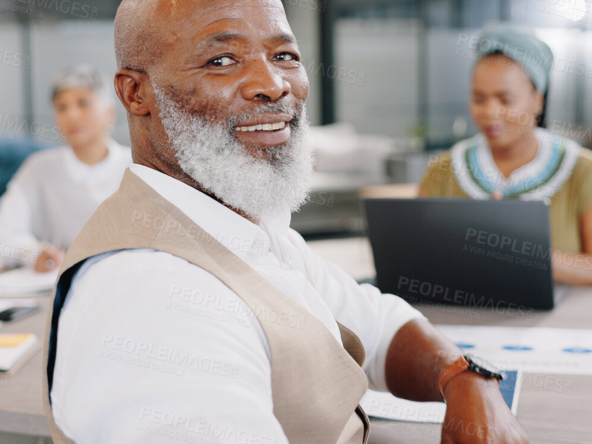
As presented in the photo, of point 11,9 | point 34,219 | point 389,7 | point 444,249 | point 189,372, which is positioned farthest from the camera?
point 389,7

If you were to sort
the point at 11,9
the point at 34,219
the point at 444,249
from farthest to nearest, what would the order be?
1. the point at 11,9
2. the point at 34,219
3. the point at 444,249

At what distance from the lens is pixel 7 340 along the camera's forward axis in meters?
1.68

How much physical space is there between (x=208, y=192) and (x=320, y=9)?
794 cm

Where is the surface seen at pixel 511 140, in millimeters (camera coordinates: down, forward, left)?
(-238, 2352, -625)

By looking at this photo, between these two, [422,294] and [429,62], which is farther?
[429,62]

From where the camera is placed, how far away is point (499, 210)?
1.76m

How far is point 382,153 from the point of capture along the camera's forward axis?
793cm

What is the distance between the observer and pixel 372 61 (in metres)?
9.14

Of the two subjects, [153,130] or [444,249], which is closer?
[153,130]

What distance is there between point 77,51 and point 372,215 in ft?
20.9

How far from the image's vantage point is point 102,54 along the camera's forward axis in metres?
7.66

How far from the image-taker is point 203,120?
3.21ft

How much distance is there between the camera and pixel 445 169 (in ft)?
8.39

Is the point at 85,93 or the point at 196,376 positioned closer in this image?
the point at 196,376

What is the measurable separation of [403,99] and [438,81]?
551 mm

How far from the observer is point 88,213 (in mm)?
3037

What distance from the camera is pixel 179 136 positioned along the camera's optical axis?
0.98 meters

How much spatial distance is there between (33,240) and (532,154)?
5.59 ft

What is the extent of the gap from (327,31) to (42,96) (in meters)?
3.12

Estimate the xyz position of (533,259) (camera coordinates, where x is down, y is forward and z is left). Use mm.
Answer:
(82, 1803, -528)

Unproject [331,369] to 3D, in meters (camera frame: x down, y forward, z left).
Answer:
(0.17, 0.94, -0.04)

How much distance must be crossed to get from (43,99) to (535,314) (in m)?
6.46
